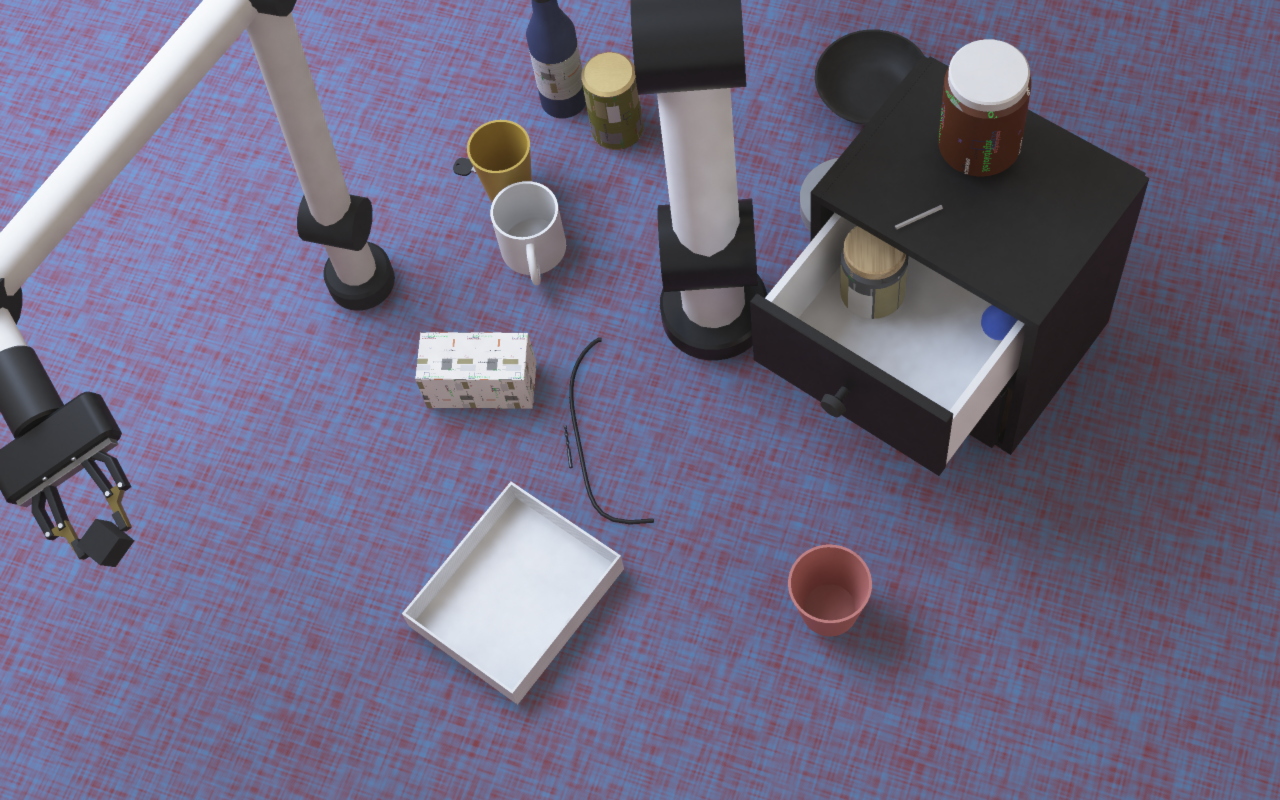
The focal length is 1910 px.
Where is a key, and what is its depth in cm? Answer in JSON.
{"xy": [463, 167], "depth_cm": 239.8}
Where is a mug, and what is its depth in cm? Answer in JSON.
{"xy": [528, 228], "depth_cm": 234.9}
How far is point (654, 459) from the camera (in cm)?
220.1
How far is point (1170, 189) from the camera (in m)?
2.303
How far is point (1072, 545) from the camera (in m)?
2.113
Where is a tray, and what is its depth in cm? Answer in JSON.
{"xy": [514, 592], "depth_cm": 214.0}
